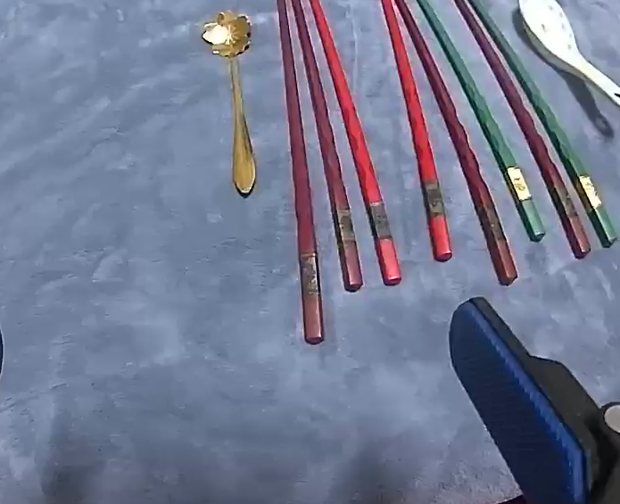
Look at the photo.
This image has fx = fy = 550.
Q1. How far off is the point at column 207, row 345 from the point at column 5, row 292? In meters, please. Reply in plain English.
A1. 0.103 metres or so.

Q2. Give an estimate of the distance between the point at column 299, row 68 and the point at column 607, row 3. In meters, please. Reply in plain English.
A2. Approximately 0.252 metres.

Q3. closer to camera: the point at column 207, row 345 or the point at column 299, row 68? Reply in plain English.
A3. That's the point at column 207, row 345.

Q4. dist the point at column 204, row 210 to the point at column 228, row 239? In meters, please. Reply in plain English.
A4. That's roughly 0.019 metres.

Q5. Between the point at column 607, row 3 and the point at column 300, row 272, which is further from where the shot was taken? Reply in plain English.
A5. It would be the point at column 607, row 3.

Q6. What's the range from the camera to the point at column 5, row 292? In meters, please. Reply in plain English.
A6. Somewhere near 0.236 metres.

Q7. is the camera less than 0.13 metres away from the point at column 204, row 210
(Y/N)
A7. N

